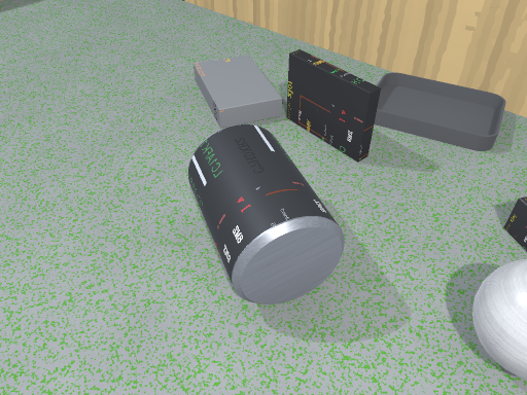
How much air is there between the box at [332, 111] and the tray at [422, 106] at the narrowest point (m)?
~0.046 meters.
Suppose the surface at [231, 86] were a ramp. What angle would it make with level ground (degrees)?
~0°.
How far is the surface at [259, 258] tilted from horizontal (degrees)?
~90°.
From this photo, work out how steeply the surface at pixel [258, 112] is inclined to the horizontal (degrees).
~90°.
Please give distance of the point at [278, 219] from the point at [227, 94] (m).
~0.241 meters.
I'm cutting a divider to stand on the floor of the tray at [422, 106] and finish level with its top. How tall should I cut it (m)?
~0.014 meters.
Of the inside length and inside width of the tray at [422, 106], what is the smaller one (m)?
~0.085 meters.
